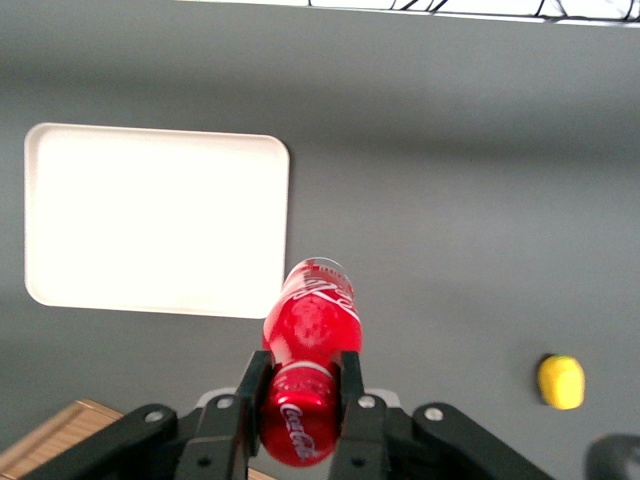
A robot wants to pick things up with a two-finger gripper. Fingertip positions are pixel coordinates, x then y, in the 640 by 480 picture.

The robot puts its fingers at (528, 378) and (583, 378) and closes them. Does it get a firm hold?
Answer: Yes

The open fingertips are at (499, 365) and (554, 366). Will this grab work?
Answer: No

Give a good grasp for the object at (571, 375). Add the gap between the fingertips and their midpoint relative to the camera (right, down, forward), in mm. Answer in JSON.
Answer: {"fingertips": [[547, 404], [554, 348]], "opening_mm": 88, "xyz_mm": [343, 207, 579]}

